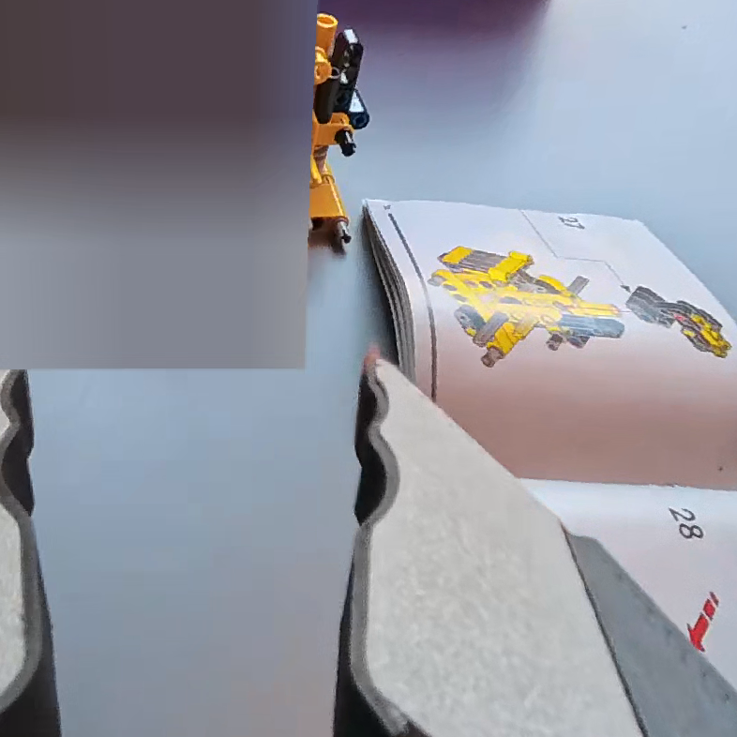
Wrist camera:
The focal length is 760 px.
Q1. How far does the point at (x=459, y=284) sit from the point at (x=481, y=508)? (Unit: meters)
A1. 0.148 m

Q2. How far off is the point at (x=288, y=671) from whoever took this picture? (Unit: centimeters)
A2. 17.0 cm

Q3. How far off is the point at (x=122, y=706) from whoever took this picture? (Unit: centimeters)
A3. 15.3 cm

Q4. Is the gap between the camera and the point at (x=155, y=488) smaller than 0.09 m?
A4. No

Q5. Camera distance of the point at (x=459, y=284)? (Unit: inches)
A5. 9.5 in

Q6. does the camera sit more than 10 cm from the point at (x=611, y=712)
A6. No

